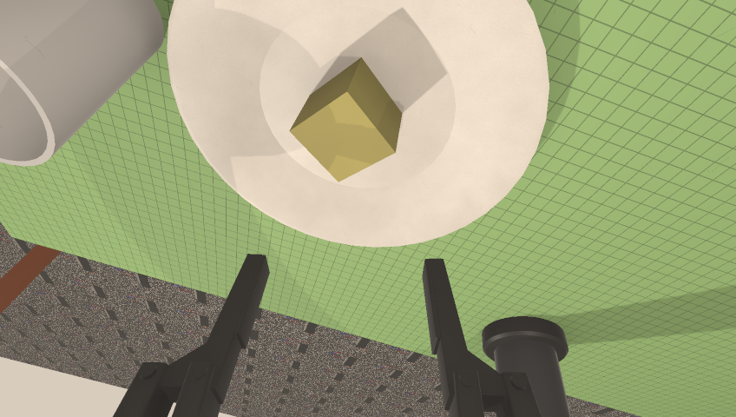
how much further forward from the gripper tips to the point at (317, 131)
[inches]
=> 3.3 inches
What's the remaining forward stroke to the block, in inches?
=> 3.1 inches
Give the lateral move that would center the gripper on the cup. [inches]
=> left by 4.8 inches
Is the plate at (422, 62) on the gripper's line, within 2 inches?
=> no
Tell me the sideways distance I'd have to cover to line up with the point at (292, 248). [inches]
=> left by 2.8 inches
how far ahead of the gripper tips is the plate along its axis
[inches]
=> 4.6 inches
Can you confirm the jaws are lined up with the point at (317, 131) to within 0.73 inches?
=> no
